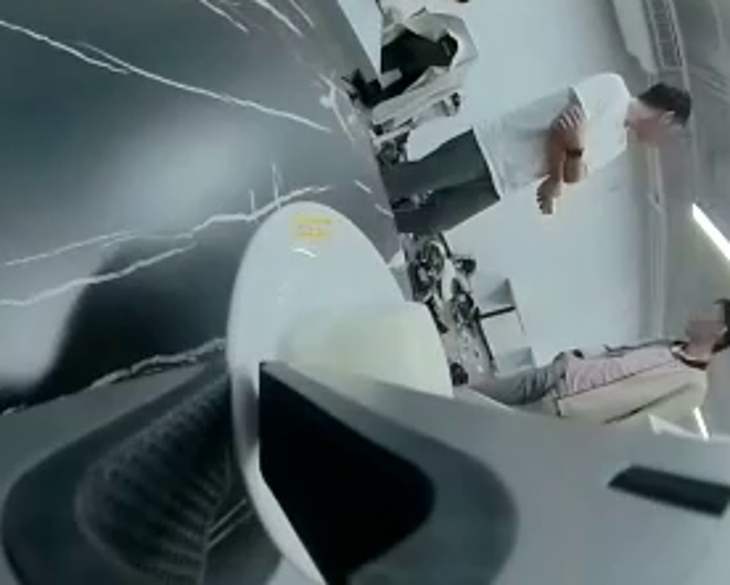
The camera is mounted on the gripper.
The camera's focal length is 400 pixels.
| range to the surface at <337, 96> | 47.9 cm |
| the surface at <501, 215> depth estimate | 491.8 cm |
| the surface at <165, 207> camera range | 16.0 cm |
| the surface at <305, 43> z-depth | 42.0 cm |
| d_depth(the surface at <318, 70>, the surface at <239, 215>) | 22.3 cm |
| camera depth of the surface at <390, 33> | 228.4 cm |
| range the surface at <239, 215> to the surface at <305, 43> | 32.8 cm |
